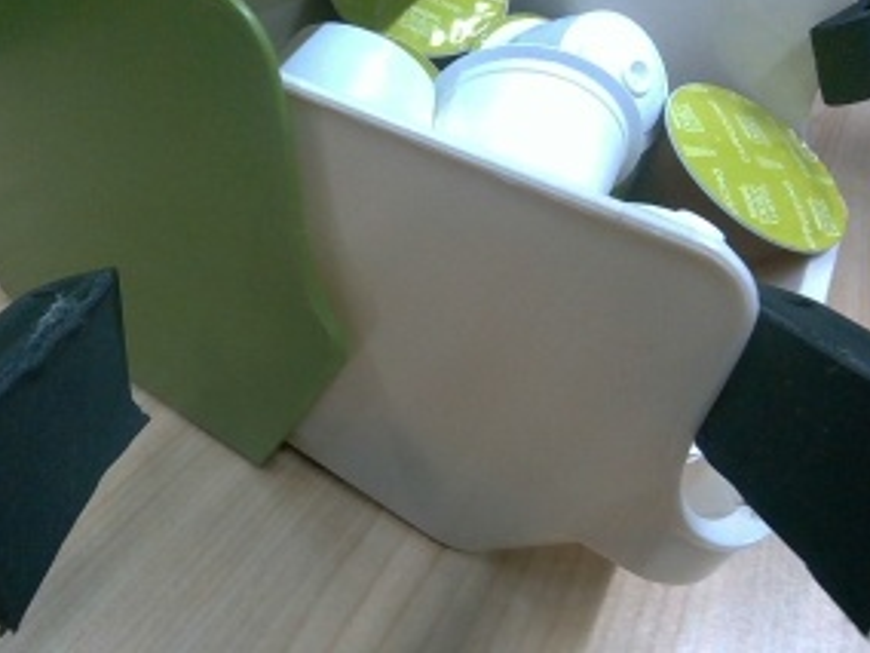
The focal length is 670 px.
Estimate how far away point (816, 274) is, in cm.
15.1
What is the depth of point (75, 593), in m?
0.158
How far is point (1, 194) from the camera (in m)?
0.179
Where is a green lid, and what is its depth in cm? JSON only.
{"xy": [748, 160], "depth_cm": 16.4}
